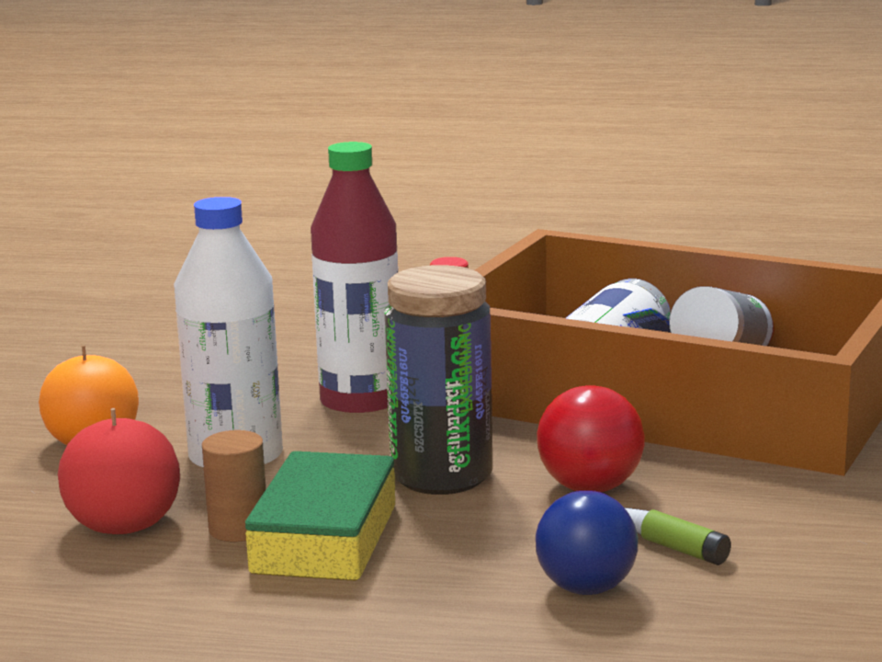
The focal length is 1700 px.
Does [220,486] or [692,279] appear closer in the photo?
[220,486]

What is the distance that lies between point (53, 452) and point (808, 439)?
49.8 centimetres

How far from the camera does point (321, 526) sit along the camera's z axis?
37.45 inches

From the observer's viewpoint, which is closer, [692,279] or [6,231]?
[692,279]

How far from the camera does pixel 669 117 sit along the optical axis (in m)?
2.041

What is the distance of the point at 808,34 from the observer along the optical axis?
2534 millimetres

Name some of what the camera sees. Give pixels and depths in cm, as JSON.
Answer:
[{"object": "jar", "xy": [439, 379], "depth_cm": 103.1}]

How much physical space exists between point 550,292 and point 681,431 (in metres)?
0.257

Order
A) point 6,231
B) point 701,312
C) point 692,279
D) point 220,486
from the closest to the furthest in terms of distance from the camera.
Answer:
point 220,486, point 701,312, point 692,279, point 6,231

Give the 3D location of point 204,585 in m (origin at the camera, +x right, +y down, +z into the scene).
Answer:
(-0.134, 0.144, 0.960)

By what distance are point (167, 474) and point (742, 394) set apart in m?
0.368

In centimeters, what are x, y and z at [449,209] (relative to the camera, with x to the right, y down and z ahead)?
(0.9, -12.1, 168.3)

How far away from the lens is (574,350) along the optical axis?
113.5 cm

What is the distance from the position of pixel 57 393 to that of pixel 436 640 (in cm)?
35.5

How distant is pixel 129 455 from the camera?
0.992 meters

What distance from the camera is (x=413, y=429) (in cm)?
104.7

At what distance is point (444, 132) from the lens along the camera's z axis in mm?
1994

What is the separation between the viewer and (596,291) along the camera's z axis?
1.326 m
